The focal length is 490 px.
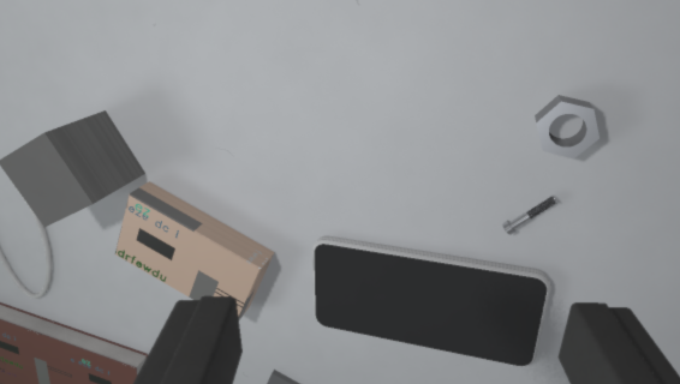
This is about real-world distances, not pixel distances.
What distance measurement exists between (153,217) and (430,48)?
20.4 cm

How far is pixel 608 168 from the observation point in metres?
0.242

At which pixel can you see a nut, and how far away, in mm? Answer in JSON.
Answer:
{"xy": [572, 142], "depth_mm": 234}

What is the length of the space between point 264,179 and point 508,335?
176mm

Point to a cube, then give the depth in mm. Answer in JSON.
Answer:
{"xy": [71, 167], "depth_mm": 288}

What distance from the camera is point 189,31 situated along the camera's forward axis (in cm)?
28.1

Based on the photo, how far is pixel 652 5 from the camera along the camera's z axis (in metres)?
0.208

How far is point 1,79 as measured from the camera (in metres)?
0.338

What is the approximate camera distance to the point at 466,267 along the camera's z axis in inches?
11.05

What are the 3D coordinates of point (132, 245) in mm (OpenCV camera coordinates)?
(-140, 36, 335)

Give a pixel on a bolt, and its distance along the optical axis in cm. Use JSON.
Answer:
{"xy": [529, 215], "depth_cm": 25.9}

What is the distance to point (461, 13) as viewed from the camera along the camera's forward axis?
0.233 meters

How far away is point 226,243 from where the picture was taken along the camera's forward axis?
0.317 m

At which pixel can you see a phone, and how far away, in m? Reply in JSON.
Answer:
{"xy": [430, 299], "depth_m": 0.297}

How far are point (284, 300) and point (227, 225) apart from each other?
66 millimetres

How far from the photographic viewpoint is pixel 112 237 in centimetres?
36.9

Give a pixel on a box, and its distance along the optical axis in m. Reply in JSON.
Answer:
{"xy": [190, 249], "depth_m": 0.321}

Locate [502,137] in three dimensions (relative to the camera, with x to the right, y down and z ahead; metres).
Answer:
(0.085, -0.029, 0.252)
